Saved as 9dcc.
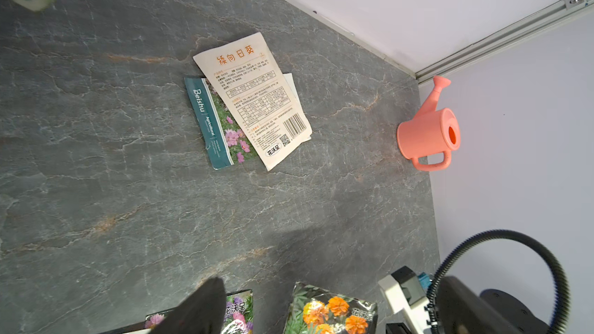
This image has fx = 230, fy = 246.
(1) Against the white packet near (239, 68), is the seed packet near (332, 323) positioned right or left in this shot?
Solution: right
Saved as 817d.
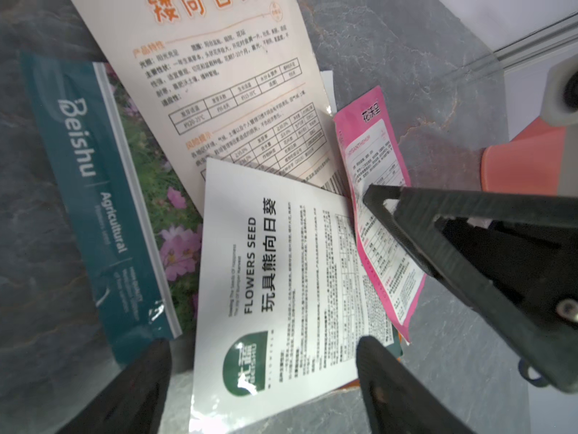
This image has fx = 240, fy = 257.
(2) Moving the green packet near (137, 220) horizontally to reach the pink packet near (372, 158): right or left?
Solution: right
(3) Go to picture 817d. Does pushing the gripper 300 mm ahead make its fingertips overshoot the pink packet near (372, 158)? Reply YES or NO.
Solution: YES
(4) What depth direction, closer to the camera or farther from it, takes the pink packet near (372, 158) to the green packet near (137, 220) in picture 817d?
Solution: closer
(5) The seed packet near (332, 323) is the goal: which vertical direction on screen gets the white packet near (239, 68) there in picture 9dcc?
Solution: down
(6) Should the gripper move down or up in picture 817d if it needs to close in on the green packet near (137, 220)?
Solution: up
